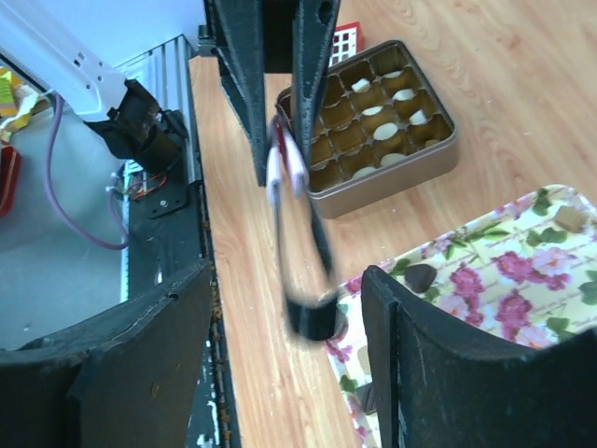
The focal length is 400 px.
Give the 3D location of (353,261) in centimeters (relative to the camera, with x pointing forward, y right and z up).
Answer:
(46.2, 6.3, -4.3)

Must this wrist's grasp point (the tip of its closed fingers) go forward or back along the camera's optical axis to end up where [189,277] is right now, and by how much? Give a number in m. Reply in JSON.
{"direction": "back", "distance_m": 0.022}

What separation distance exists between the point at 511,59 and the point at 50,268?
0.730 metres

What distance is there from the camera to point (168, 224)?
582mm

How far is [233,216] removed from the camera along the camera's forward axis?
551 millimetres

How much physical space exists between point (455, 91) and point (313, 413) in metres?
0.423

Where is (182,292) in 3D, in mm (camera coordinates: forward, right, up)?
(115, -33, -20)

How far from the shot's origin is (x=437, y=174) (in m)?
0.463

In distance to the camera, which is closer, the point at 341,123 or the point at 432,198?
the point at 432,198

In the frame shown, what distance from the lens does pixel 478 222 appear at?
41.6cm

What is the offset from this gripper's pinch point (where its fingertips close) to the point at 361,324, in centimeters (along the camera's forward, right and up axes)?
(27.4, 7.1, -8.9)

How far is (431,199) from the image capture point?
461 mm

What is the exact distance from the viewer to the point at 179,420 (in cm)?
11.1

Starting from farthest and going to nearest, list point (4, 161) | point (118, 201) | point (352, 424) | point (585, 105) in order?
point (4, 161) > point (118, 201) > point (585, 105) > point (352, 424)

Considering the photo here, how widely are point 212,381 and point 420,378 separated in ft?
1.414

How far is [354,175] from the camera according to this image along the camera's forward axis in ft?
1.595

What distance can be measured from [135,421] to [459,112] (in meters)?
0.509

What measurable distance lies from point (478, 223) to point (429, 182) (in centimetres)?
8.0

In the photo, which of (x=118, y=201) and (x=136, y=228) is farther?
(x=118, y=201)

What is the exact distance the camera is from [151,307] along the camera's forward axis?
0.101 metres

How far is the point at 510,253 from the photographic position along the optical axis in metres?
0.401

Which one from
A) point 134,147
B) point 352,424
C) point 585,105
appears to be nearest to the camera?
point 352,424

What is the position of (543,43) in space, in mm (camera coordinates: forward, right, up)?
(497, 309, 228)

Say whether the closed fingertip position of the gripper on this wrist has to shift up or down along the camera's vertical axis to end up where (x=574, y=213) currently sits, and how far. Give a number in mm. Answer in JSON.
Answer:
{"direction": "up", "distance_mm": 28}

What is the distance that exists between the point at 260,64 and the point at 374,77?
15.27 inches

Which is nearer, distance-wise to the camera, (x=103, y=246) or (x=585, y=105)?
(x=585, y=105)

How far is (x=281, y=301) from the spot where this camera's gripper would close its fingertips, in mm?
331
